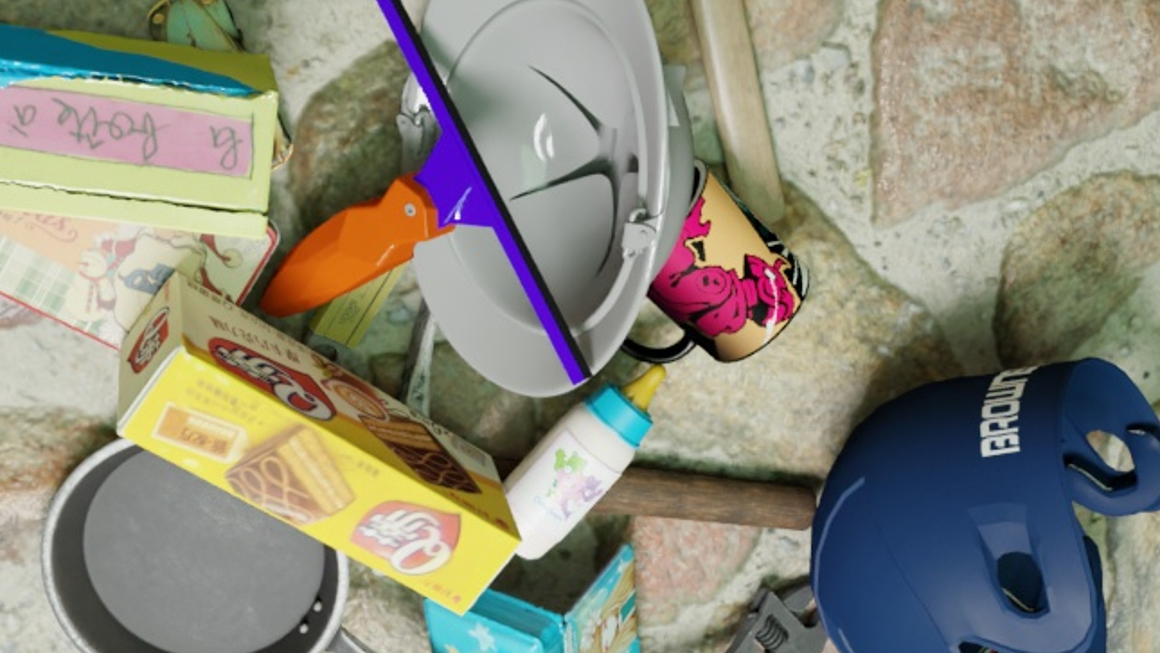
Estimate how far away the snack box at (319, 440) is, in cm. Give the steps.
Edge pixels: (124, 338), (505, 565)
Actual size ≈ 25.3 cm
Size in the image = √((505 − 124)² + (565 − 338)²) = 443 px
Focal length ≈ 1650 px
Distance = focal length × actual size ÷ size in the image = 1650 × 25.3 ÷ 443 = 94.2 cm
